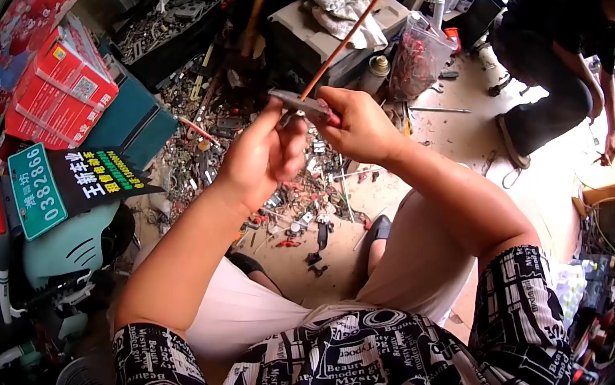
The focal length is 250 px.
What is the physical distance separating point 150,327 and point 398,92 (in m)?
0.817

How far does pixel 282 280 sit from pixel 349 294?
206 millimetres

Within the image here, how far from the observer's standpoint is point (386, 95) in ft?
2.388

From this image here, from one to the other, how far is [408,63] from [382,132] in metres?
0.454

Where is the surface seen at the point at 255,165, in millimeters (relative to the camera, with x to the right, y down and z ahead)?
(-50, -26, 235)

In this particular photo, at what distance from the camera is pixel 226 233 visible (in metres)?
0.253

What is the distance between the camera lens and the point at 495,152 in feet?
2.500

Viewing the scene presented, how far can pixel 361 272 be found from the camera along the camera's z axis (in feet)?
2.287

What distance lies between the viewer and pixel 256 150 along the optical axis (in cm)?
23.2

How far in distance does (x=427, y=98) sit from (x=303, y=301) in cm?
78.2

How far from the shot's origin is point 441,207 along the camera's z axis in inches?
10.83

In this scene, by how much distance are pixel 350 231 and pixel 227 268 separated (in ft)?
1.339

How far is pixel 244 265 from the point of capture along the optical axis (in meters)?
0.648

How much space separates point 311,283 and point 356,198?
0.923 ft

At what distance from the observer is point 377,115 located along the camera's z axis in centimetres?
27.6

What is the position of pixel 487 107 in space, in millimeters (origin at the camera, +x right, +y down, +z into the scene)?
(748, -325, 765)

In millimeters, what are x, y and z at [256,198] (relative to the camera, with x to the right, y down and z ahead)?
(-54, 7, 262)

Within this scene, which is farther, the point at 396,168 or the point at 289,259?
the point at 289,259

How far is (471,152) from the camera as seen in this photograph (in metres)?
0.767
